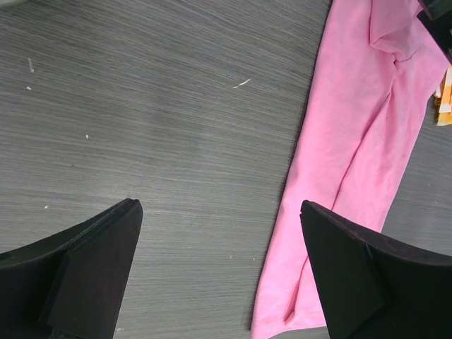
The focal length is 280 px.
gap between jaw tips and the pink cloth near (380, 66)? 33.2 cm
